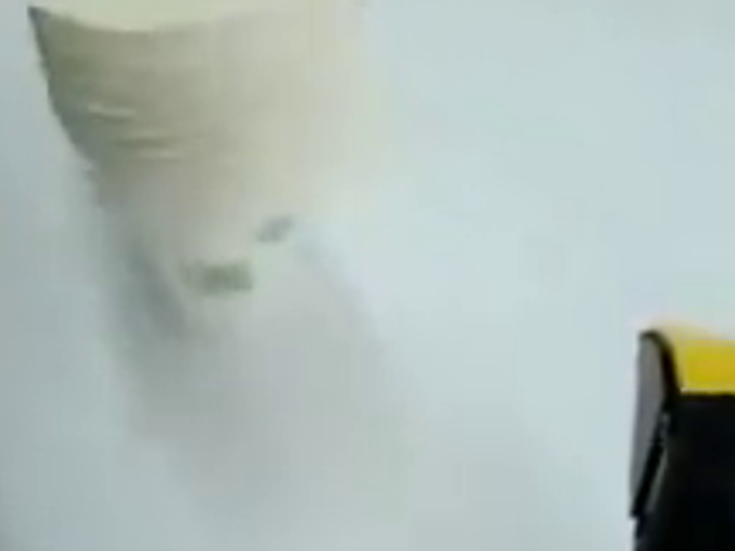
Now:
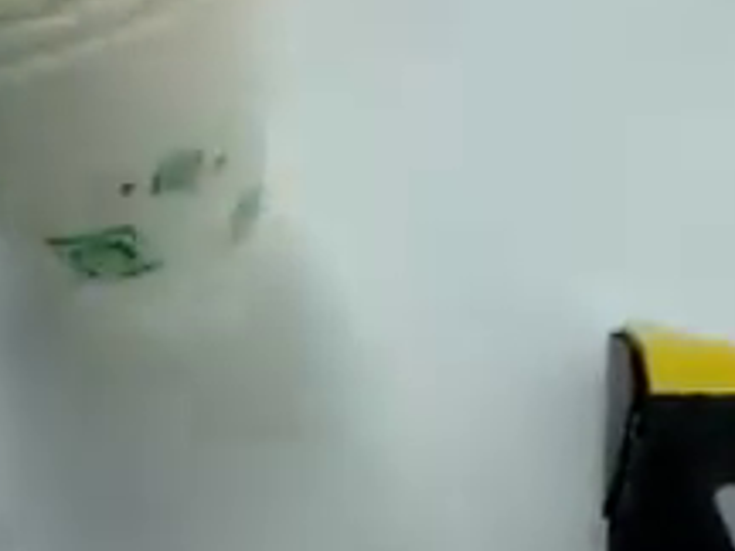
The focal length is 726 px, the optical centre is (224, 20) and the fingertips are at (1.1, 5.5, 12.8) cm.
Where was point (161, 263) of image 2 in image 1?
[238, 278]
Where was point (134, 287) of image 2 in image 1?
[211, 298]
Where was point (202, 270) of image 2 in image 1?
[273, 283]
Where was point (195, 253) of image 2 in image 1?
[267, 269]
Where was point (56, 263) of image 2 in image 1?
[141, 277]
